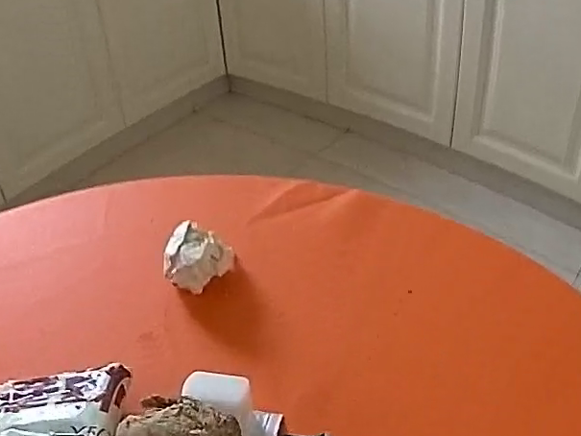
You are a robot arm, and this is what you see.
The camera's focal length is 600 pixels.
To push the crumpled white paper ball near x=197, y=255 aside, should the gripper travel along the left or right part of the frame?
left

If the green-and-white wrapper near x=41, y=426 tows the crumpled white paper ball near x=197, y=255 behind it, which way is the pair heading in the image, left or right?
left

To close the gap between the green-and-white wrapper near x=41, y=426 and the small white block near x=214, y=393 by moving only the green-and-white wrapper near x=41, y=426, which way should the arm slide it in the image, right or left?
right

If your eyes travel down the frame, which of the green-and-white wrapper near x=41, y=426 or the crumpled white paper ball near x=197, y=255 is the final one they meet?
the green-and-white wrapper

